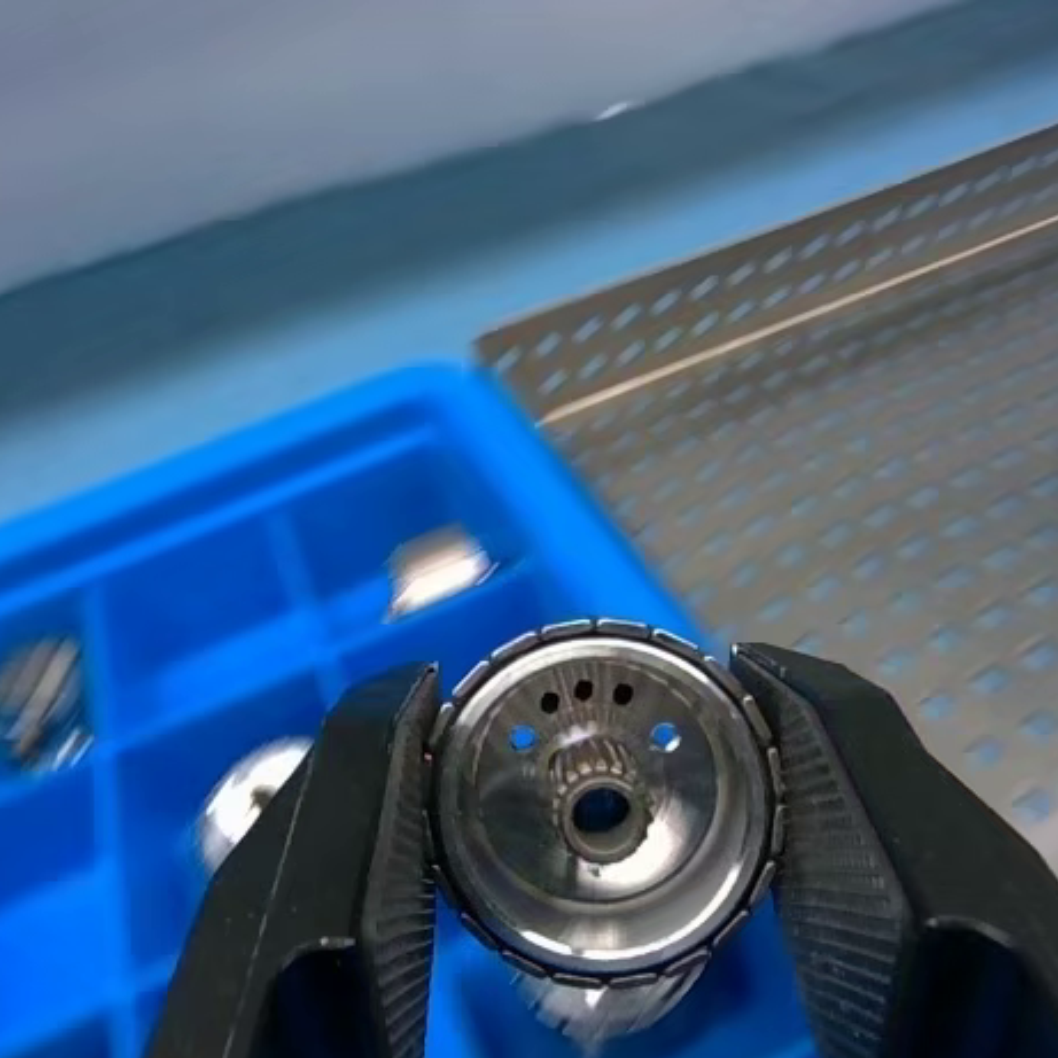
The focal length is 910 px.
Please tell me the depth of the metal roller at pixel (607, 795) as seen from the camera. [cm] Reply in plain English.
The distance from the camera to the metal roller at pixel (607, 795) is 9.4cm.
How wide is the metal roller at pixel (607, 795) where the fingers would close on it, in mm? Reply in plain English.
The metal roller at pixel (607, 795) measures 37mm across.
